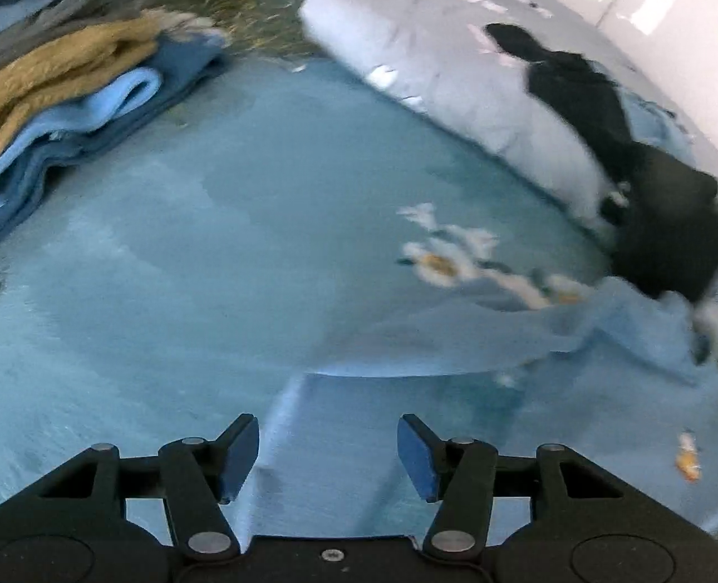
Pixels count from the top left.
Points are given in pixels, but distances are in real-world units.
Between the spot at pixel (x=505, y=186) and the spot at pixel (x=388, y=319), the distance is 207 mm.
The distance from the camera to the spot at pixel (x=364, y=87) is 404 mm.
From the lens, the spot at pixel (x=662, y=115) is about 437 mm away.
